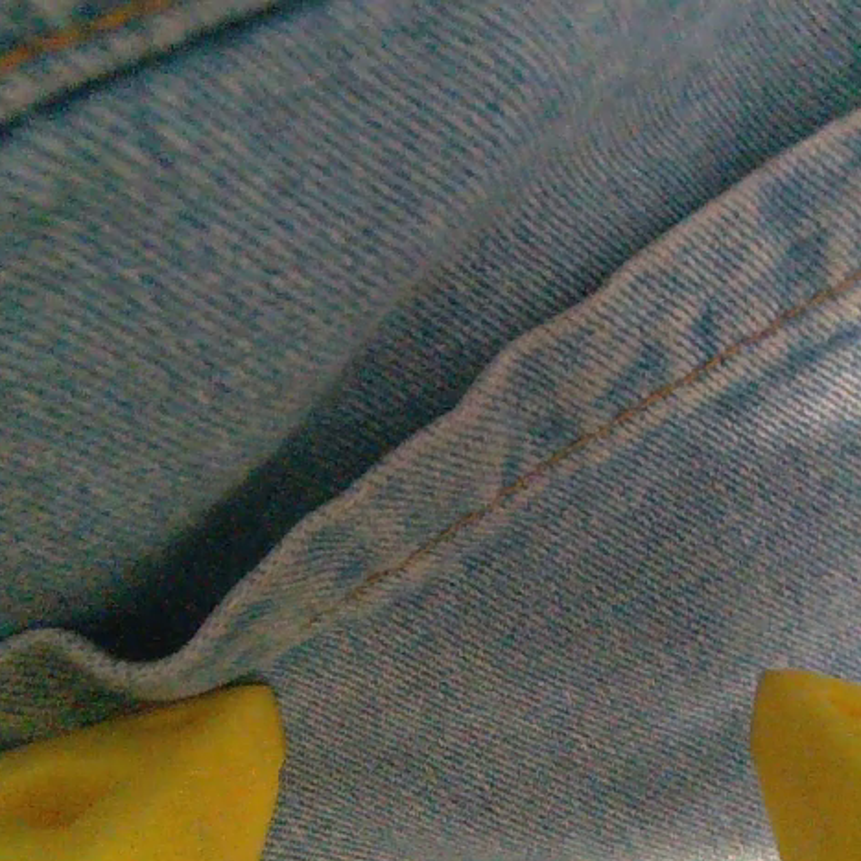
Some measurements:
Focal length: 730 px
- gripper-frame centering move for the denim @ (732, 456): 2.9 cm to the right and 3.1 cm up
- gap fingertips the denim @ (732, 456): 4.4 cm
